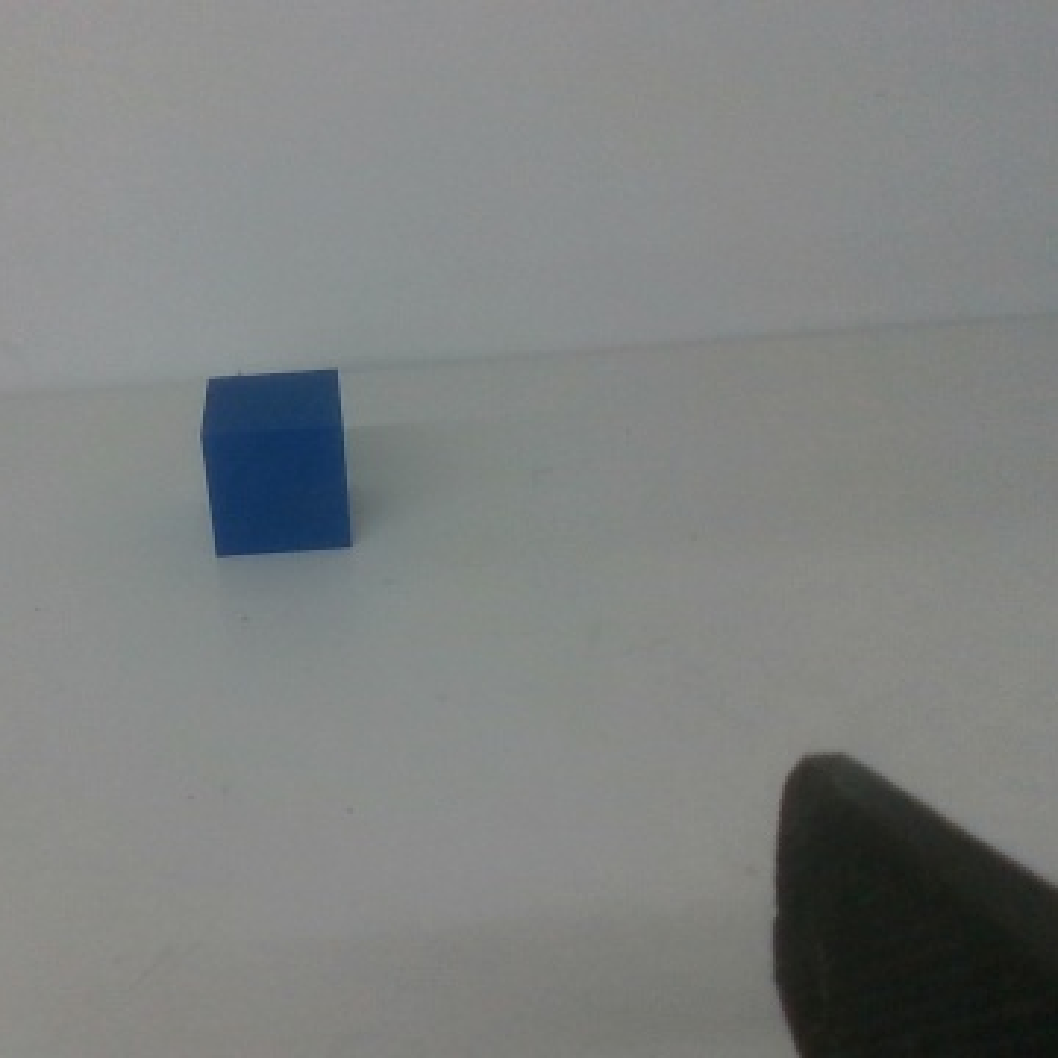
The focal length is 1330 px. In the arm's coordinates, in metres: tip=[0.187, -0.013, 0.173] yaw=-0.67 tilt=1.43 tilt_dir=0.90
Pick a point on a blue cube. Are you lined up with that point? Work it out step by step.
Blue cube: pixel (277, 465)
Going straight down, the gripper lands: below the image
Gap right in the image ≈ -0.030 m
Gap up in the image ≈ 0.336 m
Image right, in the arm's axes = (cos(yaw), sin(yaw)) = (cos(-0.67), sin(-0.67)) = (0.784, -0.621)
Image up, in the arm's axes = (-sin(yaw), cos(yaw)) = (0.621, 0.784)
Move = gap right × image right + gap up × image up = -0.030 × (0.784, -0.621) + 0.336 × (0.621, 0.784) = (0.185, 0.282) m
Goal = tip + move = (0.187, -0.013) + (0.185, 0.282) = (0.372, 0.269) m
Distance to move = √(0.185² + 0.282²) = 0.337 m
Lined up (within 0.02 m)? 0.337 ≥ 0.02, so no
